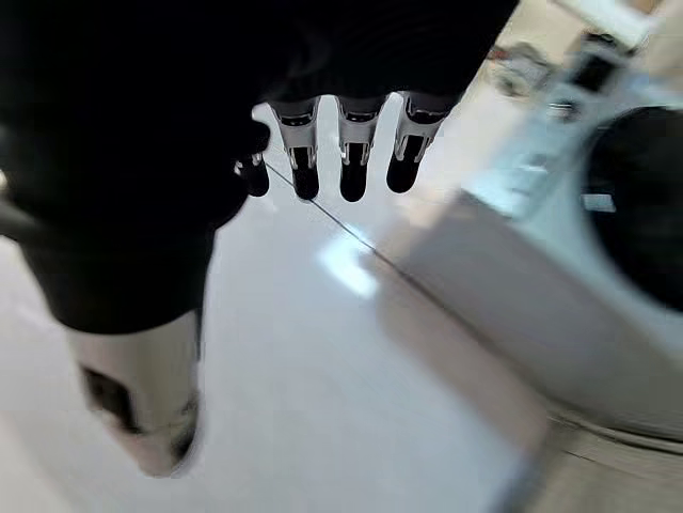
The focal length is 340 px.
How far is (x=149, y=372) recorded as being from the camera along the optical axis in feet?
0.214

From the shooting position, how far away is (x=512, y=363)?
84.2 centimetres

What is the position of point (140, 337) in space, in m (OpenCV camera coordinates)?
(-0.033, 0.011, 0.059)

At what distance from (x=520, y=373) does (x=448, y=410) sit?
0.679ft

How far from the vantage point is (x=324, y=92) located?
89 mm

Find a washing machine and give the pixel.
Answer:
[598, 246]

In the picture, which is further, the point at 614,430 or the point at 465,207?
the point at 614,430

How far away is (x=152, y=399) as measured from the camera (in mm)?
69

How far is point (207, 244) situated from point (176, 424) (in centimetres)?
4.6

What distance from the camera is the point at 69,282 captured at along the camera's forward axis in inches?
1.97

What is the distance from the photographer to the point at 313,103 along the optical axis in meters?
0.136

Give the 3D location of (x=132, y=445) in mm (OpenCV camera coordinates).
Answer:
(-53, 47, 92)

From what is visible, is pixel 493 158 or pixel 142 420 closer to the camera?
pixel 142 420

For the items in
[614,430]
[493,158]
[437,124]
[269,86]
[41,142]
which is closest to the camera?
[41,142]

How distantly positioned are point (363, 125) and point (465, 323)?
0.828 metres

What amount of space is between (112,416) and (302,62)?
8.9 cm

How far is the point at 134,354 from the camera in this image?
6.2 centimetres

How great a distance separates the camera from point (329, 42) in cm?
6.6
